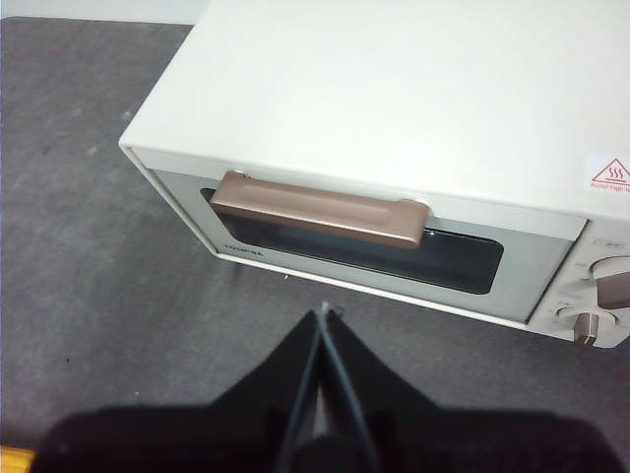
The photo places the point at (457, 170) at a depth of 23.8cm.
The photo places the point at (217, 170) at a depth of 29.1cm.
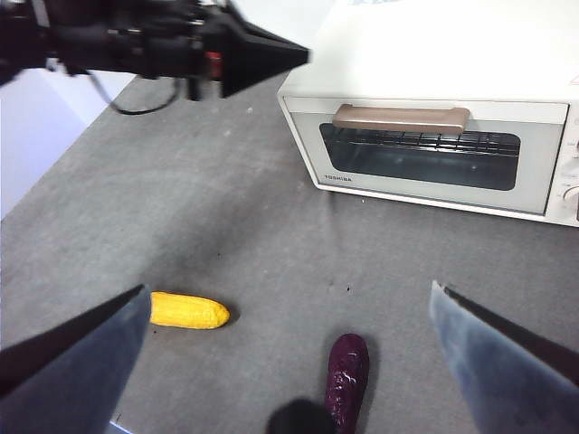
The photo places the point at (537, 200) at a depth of 44.4cm.
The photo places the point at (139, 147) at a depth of 84.4cm.
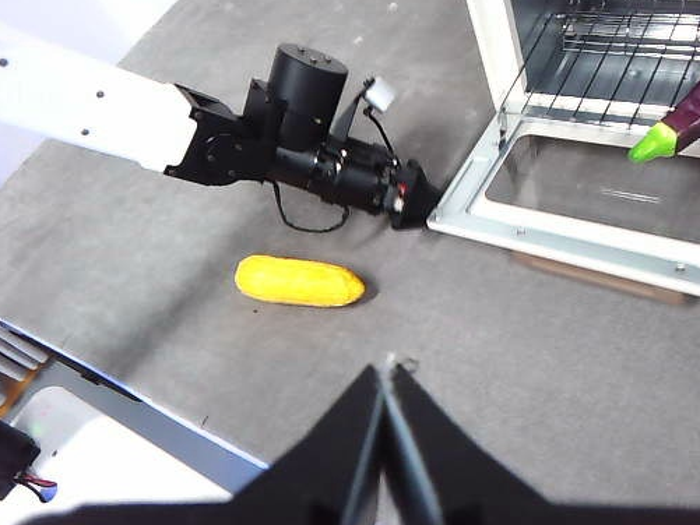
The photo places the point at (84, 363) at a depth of 66.0cm.
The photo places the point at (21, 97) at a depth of 39.7cm.
